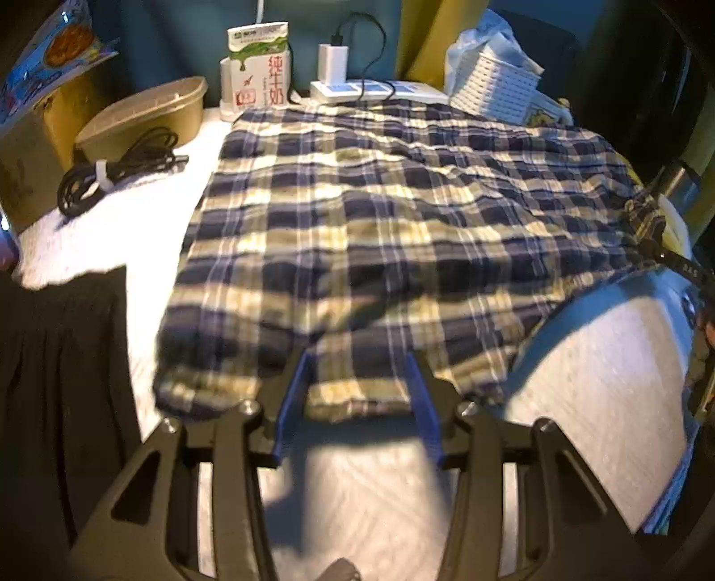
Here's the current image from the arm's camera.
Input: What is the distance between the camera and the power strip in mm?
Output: about 280 millimeters
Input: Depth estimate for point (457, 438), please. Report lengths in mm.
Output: about 67 millimeters
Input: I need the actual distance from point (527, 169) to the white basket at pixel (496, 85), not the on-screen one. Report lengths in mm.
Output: about 139 millimeters
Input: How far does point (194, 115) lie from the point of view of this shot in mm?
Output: about 207 millimeters
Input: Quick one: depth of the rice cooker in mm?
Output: not found
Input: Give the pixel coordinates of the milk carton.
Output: (259, 67)
